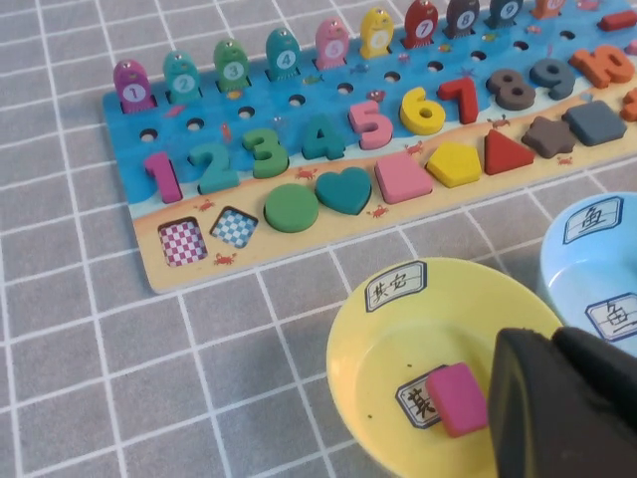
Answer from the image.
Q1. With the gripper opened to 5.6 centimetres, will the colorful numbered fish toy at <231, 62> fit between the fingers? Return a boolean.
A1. true

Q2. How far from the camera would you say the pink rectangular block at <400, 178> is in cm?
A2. The distance from the camera to the pink rectangular block at <400, 178> is 38.9 centimetres.

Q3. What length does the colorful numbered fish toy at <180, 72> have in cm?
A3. The true length of the colorful numbered fish toy at <180, 72>, not its pixel size, is 3.6 centimetres.

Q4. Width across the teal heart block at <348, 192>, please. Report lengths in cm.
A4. Width-wise, the teal heart block at <348, 192> comes in at 3.5 centimetres.

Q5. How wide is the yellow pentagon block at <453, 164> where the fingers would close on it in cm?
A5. The true width of the yellow pentagon block at <453, 164> is 3.5 centimetres.

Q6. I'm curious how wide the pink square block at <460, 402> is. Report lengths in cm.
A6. In reality, the pink square block at <460, 402> is 2.4 centimetres wide.

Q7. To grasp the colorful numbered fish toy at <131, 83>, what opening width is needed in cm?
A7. The colorful numbered fish toy at <131, 83> is approximately 2.3 centimetres in width.

